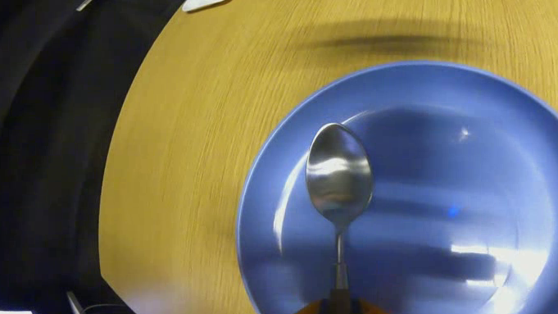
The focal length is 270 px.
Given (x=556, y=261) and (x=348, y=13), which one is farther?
(x=348, y=13)

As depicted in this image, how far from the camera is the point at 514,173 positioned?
3.94 inches

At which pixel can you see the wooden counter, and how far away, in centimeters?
(181, 165), 24.5 centimeters

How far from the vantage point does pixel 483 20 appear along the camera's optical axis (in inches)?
5.23

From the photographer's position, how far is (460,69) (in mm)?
108

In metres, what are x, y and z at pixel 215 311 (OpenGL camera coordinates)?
(-0.064, -0.147, -0.192)

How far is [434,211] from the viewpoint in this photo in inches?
4.79

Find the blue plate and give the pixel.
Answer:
(533,165)

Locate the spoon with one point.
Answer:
(340,176)

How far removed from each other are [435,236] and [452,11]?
0.192 meters

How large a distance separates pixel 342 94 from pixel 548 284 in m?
0.171

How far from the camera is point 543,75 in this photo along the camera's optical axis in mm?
103

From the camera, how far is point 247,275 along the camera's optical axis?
0.475 feet

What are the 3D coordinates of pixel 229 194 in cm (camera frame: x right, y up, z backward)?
(-3.9, -3.2, -20.4)

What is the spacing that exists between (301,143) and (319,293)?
0.345ft

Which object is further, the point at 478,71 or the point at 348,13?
the point at 348,13

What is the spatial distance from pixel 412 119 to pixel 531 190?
8.2cm

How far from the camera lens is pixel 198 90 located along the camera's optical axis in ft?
0.856

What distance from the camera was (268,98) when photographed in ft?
0.680

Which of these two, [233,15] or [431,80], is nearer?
[431,80]
